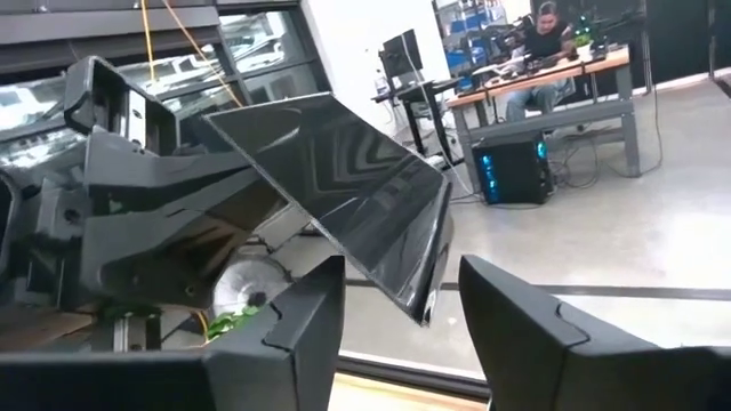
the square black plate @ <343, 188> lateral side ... Left.
